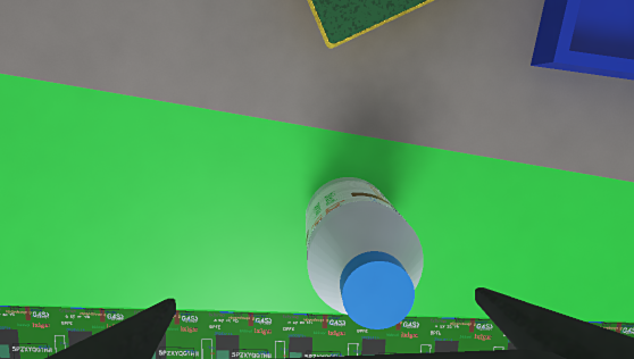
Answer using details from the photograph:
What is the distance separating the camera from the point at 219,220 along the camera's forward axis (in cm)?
31.6

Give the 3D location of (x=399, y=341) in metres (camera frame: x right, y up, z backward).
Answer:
(0.227, -0.452, -1.290)

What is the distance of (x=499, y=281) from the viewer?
33.1 cm

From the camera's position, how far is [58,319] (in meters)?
1.245

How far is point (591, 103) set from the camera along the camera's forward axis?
0.312 m

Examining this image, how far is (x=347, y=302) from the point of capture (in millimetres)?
192

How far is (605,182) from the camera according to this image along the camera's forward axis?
0.322m

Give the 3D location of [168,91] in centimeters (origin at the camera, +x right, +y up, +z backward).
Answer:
(-9.6, 5.6, -30.0)

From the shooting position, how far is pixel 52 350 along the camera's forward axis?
1259mm

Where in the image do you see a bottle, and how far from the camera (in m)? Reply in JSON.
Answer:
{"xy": [361, 253], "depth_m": 0.202}

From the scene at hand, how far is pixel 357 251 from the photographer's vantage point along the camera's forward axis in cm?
20.6
